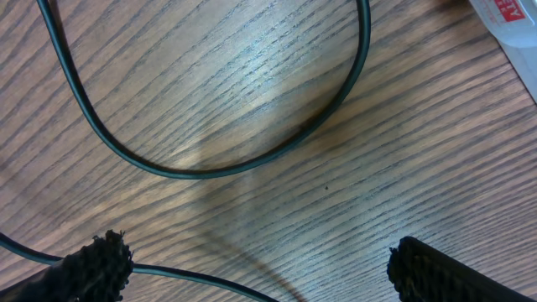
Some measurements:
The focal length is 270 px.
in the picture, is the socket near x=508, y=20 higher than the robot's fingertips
yes
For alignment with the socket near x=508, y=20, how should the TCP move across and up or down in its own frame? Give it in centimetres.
right: 7.8 centimetres, up: 7.3 centimetres
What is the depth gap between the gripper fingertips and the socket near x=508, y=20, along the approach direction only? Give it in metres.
0.025 metres
